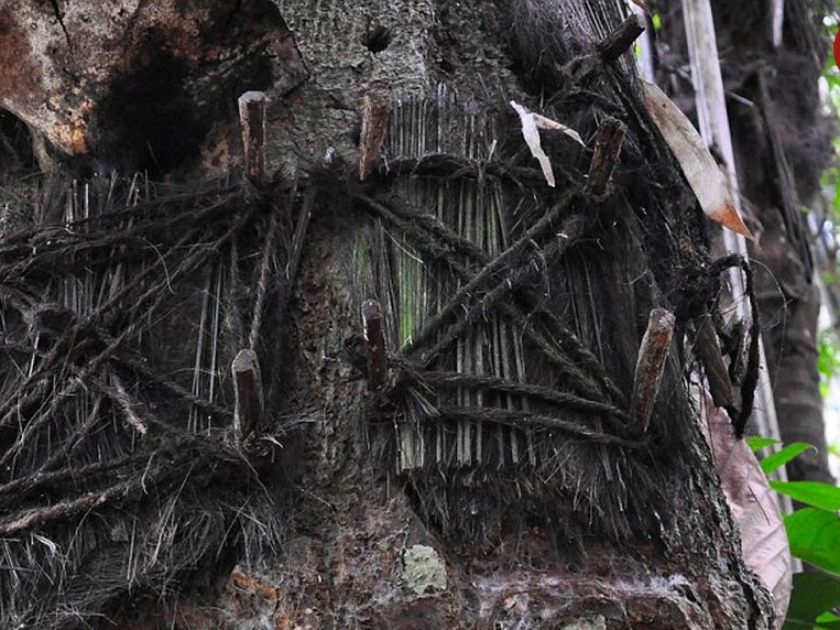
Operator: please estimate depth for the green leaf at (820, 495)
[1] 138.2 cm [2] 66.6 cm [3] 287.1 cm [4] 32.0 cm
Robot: 3
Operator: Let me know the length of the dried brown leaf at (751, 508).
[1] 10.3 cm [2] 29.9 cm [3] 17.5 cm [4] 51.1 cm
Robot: 2
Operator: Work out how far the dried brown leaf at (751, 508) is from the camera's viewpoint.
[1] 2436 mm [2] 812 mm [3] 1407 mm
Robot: 1
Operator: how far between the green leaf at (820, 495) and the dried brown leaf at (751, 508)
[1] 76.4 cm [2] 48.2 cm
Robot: 2
